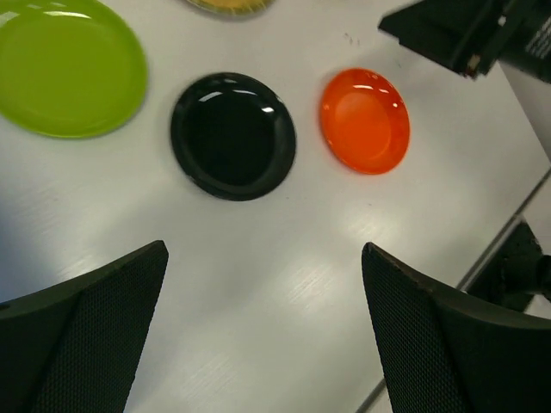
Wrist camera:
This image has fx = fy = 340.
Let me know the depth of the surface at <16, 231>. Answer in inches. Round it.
12
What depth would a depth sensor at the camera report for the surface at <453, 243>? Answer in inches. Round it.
21
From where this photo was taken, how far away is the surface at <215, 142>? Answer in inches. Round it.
15
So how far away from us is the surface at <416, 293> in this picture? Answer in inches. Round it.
4
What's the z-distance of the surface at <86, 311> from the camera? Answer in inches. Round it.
3
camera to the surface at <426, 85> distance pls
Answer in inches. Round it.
21
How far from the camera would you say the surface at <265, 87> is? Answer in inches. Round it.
16
